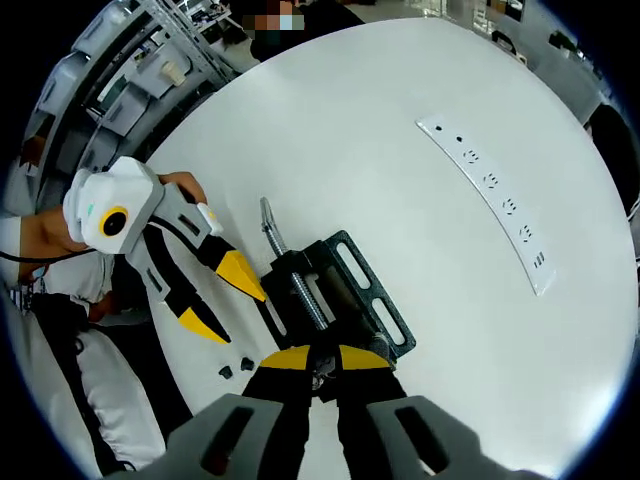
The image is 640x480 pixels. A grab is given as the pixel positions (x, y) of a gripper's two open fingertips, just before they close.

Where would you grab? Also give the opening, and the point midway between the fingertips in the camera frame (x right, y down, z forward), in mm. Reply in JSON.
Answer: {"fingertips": [[217, 361], [239, 384]], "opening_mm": 45, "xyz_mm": [-132, 174, 234]}

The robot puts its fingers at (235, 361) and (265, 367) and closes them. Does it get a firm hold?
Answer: Yes

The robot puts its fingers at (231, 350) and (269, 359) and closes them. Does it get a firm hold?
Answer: No

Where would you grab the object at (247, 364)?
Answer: [[239, 361], [261, 366]]

